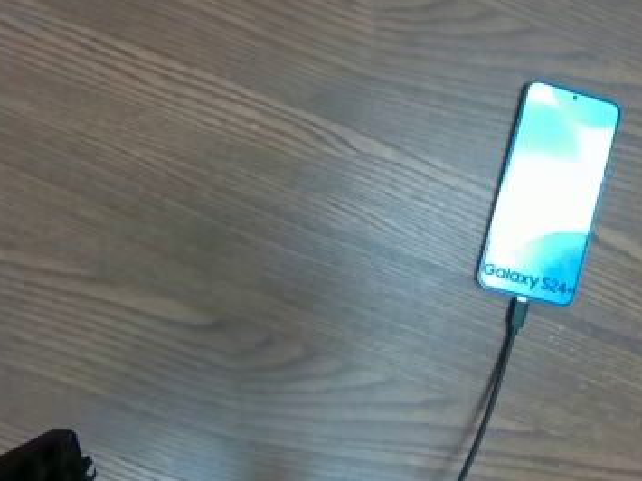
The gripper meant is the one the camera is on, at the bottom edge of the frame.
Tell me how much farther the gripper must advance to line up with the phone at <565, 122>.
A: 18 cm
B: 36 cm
B
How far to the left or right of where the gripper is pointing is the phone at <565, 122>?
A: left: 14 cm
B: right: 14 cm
B
